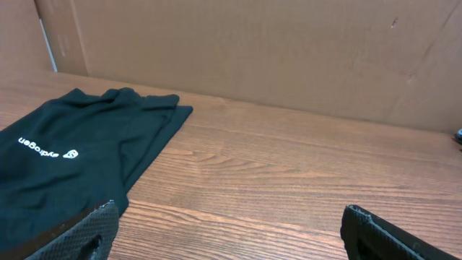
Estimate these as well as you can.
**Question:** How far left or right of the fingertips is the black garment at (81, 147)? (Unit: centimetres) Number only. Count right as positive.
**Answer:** -23.2

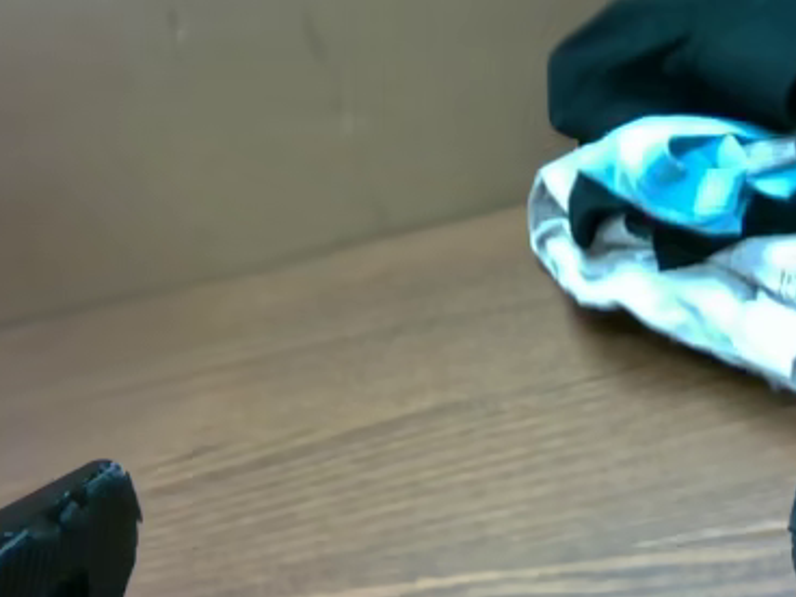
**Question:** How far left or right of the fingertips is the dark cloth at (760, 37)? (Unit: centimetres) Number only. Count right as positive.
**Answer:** +13.4

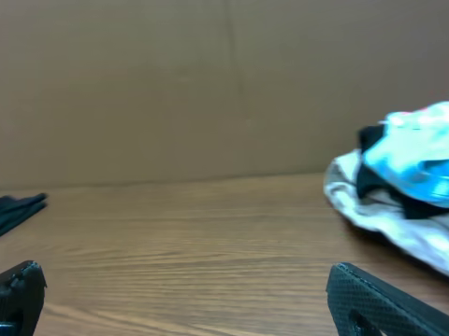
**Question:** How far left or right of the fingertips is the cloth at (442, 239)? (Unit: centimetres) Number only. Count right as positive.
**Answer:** +24.7

